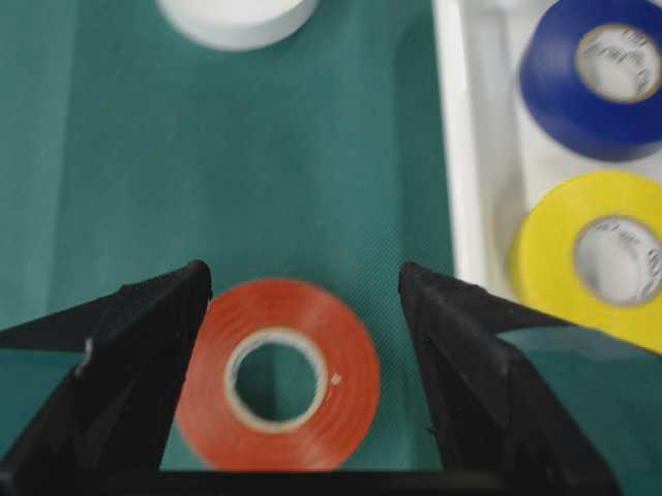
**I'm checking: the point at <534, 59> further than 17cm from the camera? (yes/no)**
yes

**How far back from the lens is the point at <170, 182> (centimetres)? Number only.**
27.7

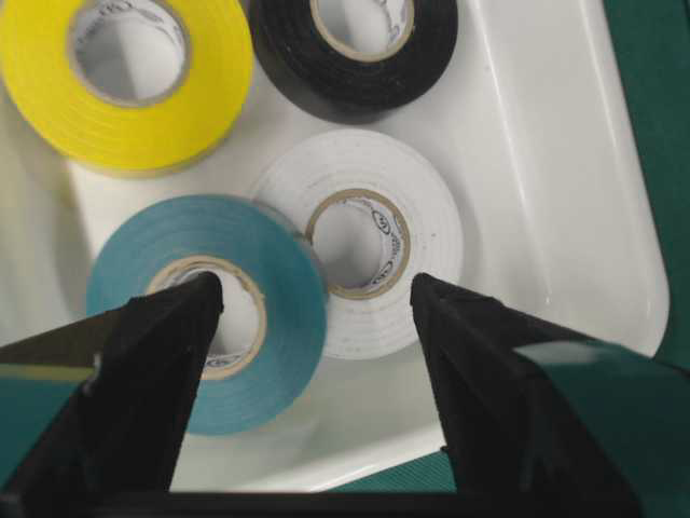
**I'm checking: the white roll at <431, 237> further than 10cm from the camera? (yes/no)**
yes

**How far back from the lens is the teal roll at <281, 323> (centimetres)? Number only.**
20.3

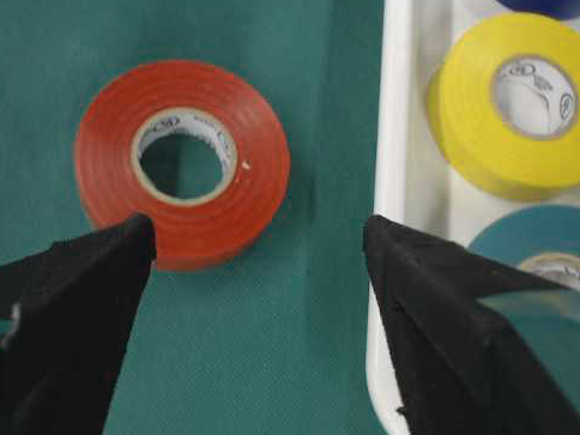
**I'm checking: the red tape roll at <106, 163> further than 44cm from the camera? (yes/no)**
no

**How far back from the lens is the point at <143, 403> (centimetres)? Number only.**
26.0

